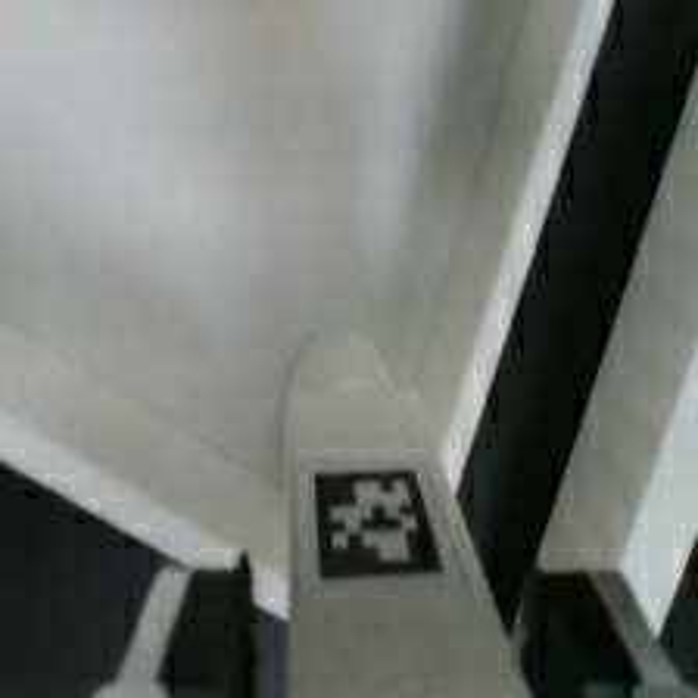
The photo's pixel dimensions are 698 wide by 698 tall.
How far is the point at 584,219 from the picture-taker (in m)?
0.151

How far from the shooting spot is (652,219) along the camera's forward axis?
150mm

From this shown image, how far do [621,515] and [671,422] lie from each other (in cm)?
2.0

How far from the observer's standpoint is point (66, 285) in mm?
132

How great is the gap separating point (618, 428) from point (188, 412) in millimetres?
128

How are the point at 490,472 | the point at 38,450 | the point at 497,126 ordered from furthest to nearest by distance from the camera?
the point at 490,472
the point at 497,126
the point at 38,450

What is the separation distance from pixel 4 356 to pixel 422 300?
0.370 ft

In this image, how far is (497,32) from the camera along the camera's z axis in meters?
0.137

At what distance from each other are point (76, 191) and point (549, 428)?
0.478 ft

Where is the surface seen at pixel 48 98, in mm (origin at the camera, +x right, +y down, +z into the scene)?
(-76, -34, 123)

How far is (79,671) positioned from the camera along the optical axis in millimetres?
154

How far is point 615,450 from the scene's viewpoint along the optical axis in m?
0.148

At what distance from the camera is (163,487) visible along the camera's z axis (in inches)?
4.95

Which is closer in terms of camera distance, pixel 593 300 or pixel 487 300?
pixel 487 300

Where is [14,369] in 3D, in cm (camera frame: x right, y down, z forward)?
(-8.7, 0.4, 12.7)

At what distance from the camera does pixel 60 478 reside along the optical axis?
117mm

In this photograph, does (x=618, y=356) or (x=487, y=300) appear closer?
(x=487, y=300)

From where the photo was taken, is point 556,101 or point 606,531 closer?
point 556,101

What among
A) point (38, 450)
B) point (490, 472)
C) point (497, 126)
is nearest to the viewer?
point (38, 450)

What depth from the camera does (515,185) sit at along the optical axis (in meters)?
0.123

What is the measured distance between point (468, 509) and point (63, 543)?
0.125 metres

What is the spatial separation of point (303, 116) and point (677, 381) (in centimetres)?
10.9

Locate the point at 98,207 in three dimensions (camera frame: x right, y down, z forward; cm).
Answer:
(-6.7, -2.0, 12.9)
